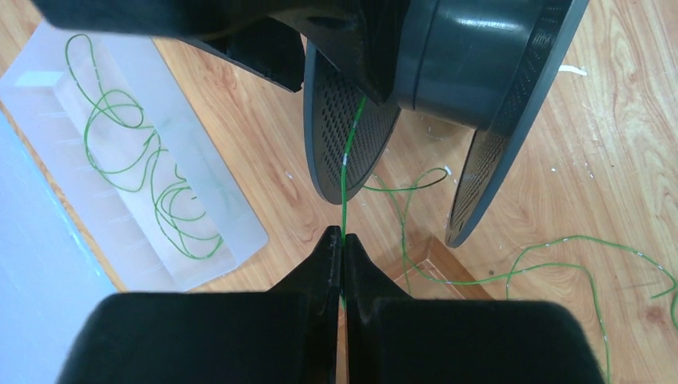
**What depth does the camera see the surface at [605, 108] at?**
24.3 centimetres

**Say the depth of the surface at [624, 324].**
28.2 centimetres

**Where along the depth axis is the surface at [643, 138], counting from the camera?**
24.1 centimetres

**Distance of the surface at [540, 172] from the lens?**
26.9 centimetres

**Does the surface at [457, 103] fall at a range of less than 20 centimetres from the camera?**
yes

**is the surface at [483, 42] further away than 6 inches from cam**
no

